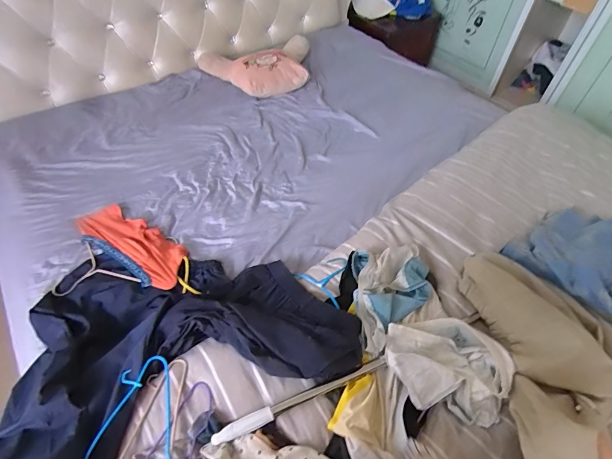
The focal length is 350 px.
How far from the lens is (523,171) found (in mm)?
1032

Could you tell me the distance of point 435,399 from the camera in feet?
2.120

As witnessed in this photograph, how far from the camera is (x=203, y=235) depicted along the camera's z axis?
3.305ft

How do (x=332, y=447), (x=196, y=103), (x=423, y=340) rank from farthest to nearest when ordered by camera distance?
(x=196, y=103), (x=423, y=340), (x=332, y=447)

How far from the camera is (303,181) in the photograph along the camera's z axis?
1.157 metres

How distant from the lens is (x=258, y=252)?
967 mm

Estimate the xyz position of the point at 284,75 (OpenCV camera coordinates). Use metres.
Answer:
(-0.086, -0.622, 1.424)

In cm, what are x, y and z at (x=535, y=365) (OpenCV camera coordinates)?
(42.2, 25.1, 64.8)

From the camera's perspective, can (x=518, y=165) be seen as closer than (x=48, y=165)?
Yes

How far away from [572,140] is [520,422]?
911 mm

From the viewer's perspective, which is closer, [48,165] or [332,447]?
[332,447]

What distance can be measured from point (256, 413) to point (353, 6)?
2.020 metres

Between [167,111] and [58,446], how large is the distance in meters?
1.138

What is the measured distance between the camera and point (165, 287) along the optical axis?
2.787 ft

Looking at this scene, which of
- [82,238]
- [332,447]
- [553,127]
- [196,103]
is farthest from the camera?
[196,103]

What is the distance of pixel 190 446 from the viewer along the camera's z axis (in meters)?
0.617

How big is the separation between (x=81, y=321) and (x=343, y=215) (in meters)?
0.719

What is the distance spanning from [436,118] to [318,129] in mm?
471

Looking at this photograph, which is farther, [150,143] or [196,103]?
[196,103]

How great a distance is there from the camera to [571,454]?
1.664 feet

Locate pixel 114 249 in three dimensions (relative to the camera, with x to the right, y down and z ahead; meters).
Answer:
(-0.515, 0.053, 0.946)

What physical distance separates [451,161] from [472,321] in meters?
0.541

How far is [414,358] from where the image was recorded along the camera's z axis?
0.679 metres
